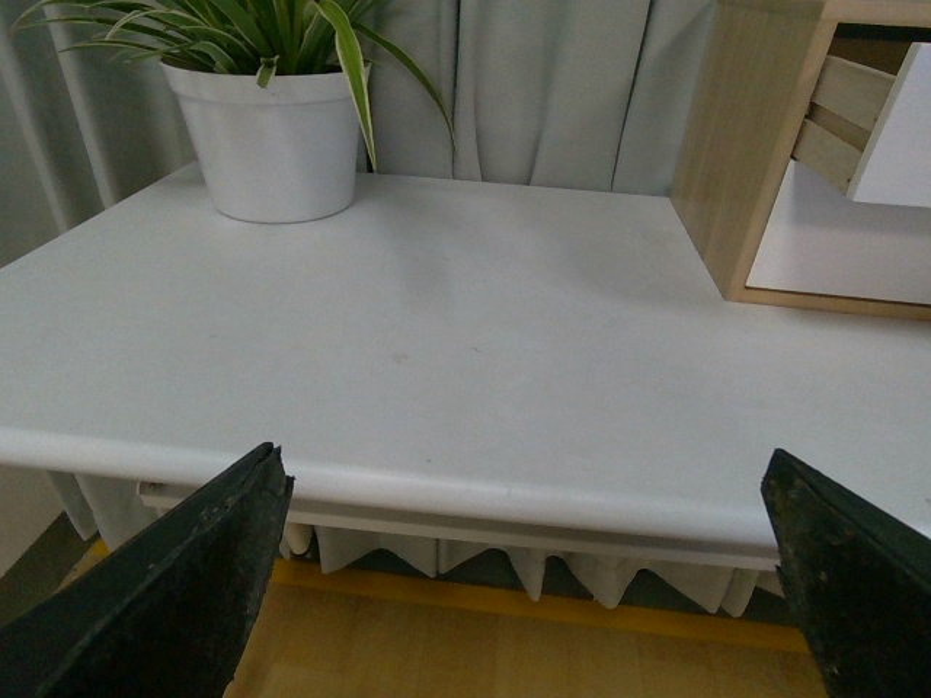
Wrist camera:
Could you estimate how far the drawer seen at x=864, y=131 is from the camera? I'd say 0.324m.
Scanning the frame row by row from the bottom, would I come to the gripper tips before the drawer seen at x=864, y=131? Yes.
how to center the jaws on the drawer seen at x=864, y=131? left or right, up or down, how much Just 0.216m right and 0.015m up.
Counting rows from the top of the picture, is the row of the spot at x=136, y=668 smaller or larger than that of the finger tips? The row number is larger for the spot at x=136, y=668.
